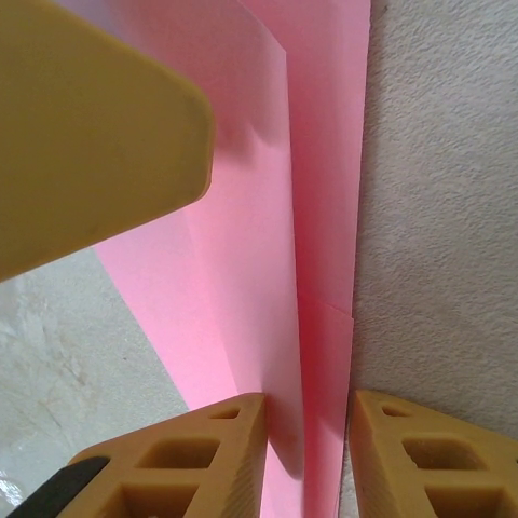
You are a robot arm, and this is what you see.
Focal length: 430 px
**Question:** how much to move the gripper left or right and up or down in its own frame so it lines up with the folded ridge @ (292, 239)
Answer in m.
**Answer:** left 0.004 / up 0.037

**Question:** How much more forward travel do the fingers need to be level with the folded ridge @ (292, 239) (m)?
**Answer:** 0.011

